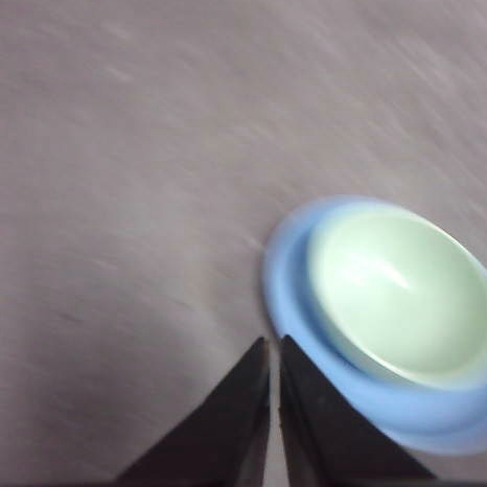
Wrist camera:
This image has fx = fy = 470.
**Question:** Please determine how far apart the green bowl at (408, 304) and the blue plate at (431, 419) are. Reply in plain English.
**Answer:** Going straight from the green bowl at (408, 304) to the blue plate at (431, 419) covers 9.0 cm.

**Question:** Could you check which is nearer to the camera, the green bowl or the blue plate? Reply in plain English.
**Answer:** Depth-wise, of the green bowl and the blue plate, the nearer is the blue plate.

**Question:** Before I do anything, I need to know how wide the green bowl is. Reply in plain English.
**Answer:** Measured across, the green bowl comes to 13.4 cm.

